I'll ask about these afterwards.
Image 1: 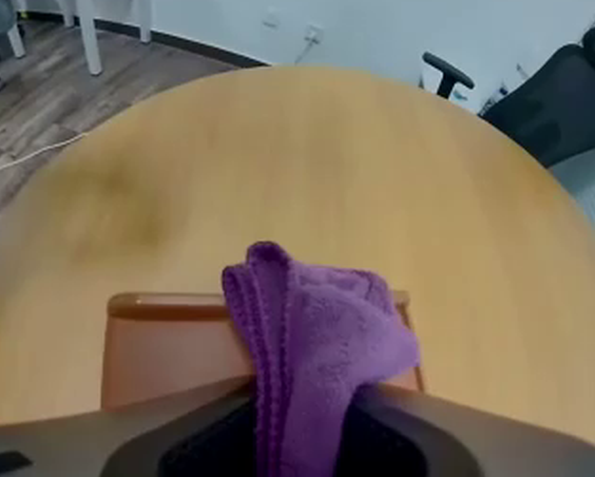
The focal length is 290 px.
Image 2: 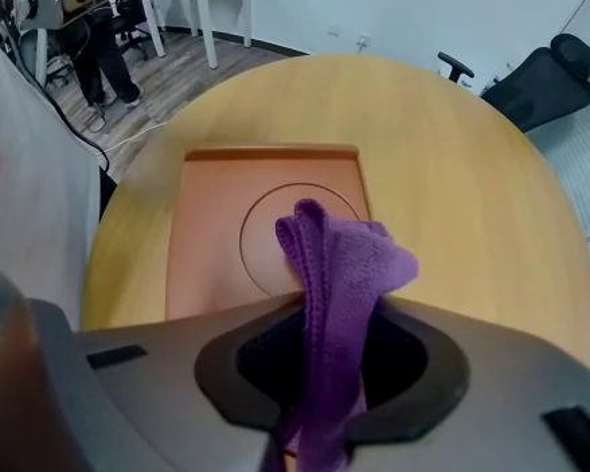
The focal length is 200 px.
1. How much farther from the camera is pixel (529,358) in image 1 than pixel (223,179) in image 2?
3.6 in
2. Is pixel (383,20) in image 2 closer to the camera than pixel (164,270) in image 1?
no
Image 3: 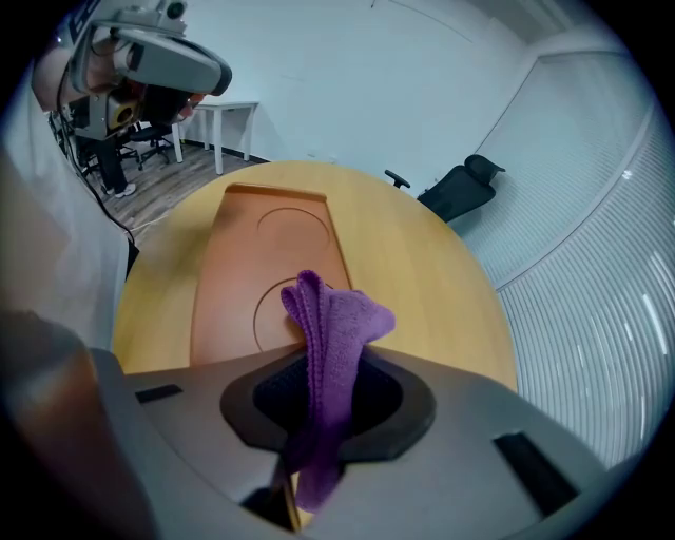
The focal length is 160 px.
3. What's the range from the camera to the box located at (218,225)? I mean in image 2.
roughly 5.5 in
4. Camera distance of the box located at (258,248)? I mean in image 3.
roughly 5.9 in
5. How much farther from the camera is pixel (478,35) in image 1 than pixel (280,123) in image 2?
36.2 in
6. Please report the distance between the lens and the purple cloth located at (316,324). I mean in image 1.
roughly 3.4 in
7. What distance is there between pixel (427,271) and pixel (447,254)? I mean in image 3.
roughly 7.2 in
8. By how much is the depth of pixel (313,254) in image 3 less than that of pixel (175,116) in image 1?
4.2 in
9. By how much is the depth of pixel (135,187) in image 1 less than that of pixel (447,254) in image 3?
9.4 in
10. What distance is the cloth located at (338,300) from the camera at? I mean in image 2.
roughly 3.4 in
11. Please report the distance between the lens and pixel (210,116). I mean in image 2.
roughly 10.2 in
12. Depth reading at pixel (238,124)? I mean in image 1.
roughly 11.6 in
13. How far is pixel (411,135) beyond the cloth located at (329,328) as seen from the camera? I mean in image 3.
roughly 44.9 in
